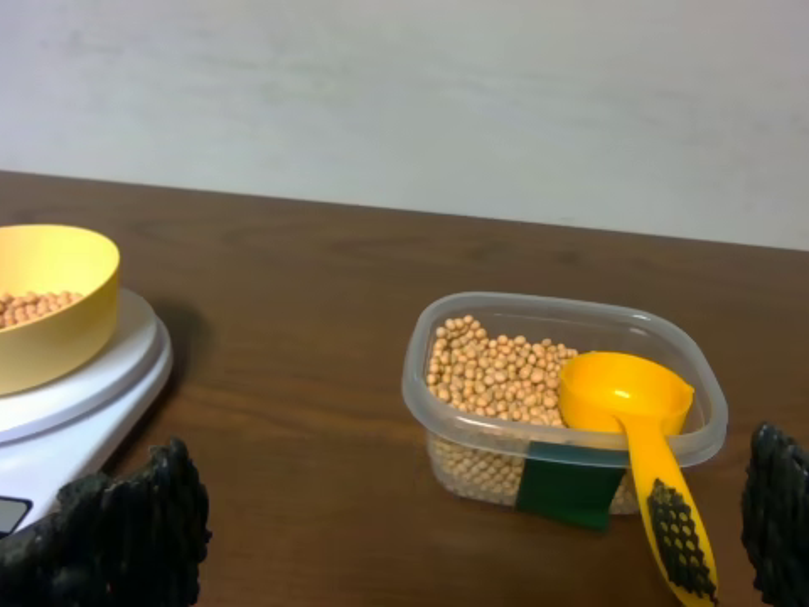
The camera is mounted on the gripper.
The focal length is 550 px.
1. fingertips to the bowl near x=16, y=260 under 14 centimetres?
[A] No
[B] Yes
[A] No
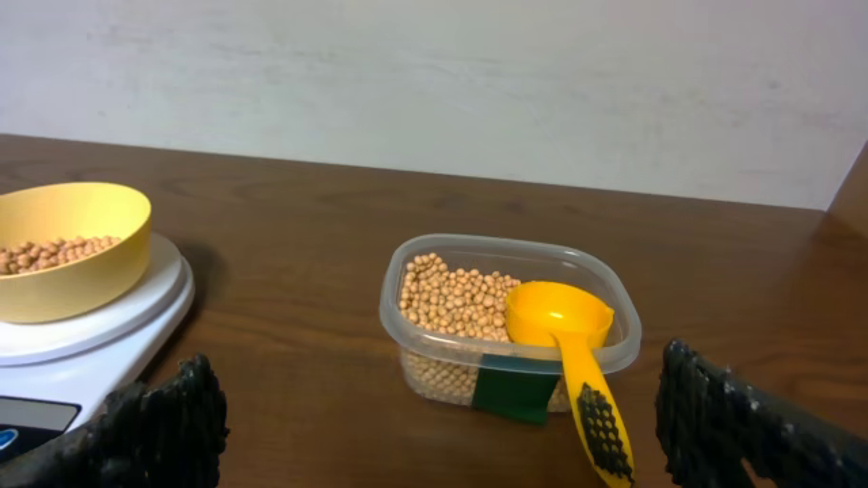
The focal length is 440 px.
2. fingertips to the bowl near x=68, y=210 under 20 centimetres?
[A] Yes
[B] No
[B] No
